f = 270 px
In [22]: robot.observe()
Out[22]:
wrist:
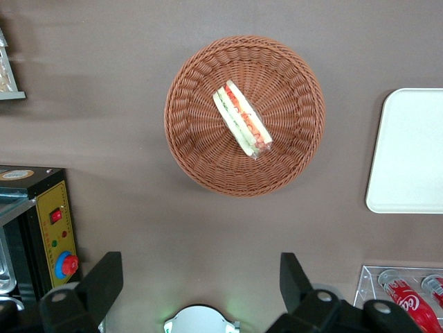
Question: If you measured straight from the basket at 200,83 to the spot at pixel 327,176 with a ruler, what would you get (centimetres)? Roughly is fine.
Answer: I get 33 centimetres.

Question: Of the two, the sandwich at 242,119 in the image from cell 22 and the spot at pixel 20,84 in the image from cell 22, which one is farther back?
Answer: That would be the spot at pixel 20,84 in the image from cell 22.

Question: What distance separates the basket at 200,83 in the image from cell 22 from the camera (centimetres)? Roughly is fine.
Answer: It's about 51 centimetres away.

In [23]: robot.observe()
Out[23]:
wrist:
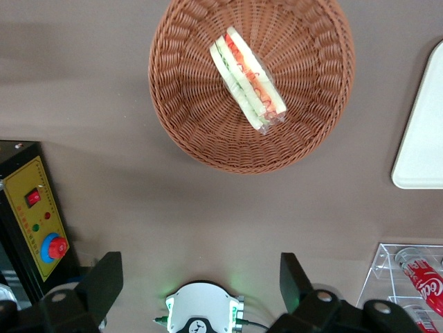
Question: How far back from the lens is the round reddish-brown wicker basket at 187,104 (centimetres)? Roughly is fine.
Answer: Roughly 45 centimetres.

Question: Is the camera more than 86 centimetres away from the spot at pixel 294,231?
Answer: No

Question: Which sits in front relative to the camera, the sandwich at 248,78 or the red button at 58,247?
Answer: The nearer one is the sandwich.

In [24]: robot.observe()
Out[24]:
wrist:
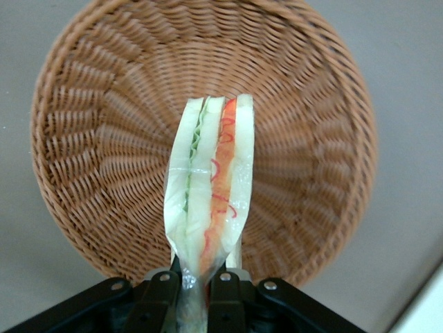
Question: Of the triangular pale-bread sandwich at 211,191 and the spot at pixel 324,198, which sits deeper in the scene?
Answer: That would be the spot at pixel 324,198.

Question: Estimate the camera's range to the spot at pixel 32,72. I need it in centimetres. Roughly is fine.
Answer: About 27 centimetres from the camera.

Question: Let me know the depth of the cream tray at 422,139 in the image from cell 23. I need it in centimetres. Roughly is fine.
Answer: Roughly 47 centimetres from the viewpoint.

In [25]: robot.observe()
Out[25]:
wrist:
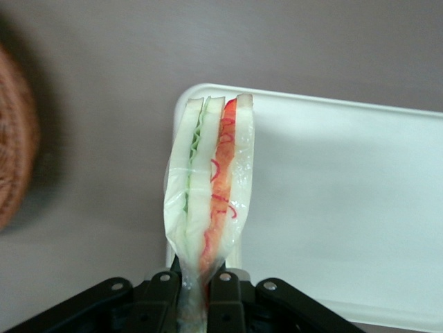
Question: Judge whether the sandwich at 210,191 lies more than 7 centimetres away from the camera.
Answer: Yes

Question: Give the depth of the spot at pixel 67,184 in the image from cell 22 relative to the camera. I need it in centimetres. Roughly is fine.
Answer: Looks like 60 centimetres.

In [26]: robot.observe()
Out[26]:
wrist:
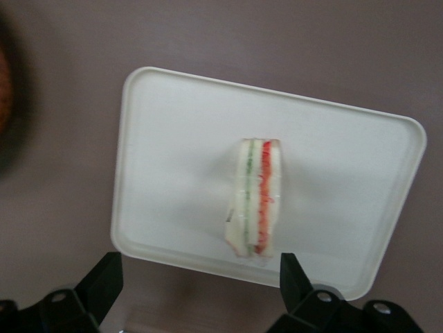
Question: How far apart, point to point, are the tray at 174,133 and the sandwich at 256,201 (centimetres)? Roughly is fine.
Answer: Close to 14 centimetres.

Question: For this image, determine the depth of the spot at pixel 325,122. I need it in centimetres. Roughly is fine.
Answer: I'd say 34 centimetres.

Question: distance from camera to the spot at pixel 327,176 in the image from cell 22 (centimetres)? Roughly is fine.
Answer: I'd estimate 58 centimetres.

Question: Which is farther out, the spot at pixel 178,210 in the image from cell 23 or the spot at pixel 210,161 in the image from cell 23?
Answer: Farther: the spot at pixel 178,210 in the image from cell 23

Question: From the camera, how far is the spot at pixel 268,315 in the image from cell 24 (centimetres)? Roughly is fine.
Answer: Somewhere near 10 centimetres.

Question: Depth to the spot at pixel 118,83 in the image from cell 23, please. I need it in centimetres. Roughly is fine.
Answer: About 44 centimetres.

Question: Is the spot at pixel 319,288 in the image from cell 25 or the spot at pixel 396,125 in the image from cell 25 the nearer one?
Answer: The spot at pixel 396,125 in the image from cell 25 is in front.

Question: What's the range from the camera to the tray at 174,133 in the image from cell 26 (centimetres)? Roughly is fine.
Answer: 36 centimetres, roughly.

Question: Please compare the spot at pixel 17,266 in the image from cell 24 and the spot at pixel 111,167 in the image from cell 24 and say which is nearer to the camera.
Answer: The spot at pixel 111,167 in the image from cell 24 is closest.

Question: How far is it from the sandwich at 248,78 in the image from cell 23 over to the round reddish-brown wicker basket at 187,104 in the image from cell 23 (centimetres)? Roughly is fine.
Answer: Straight line: 14 centimetres.

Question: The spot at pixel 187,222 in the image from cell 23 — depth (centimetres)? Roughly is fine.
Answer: I'd estimate 58 centimetres.

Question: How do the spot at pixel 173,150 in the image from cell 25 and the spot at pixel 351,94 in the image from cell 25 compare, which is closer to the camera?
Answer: The spot at pixel 173,150 in the image from cell 25 is nearer the lens.

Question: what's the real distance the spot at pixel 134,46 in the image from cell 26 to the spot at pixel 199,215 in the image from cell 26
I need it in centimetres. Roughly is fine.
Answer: About 24 centimetres apart.

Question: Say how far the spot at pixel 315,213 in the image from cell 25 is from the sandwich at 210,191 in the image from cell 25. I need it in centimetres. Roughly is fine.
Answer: Somewhere around 22 centimetres.

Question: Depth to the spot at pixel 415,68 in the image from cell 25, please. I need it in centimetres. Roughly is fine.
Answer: Its depth is about 26 centimetres.

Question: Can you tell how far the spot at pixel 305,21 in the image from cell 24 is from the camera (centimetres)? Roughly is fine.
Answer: About 19 centimetres.

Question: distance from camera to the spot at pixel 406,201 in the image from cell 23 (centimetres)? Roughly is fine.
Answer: I'd estimate 54 centimetres.

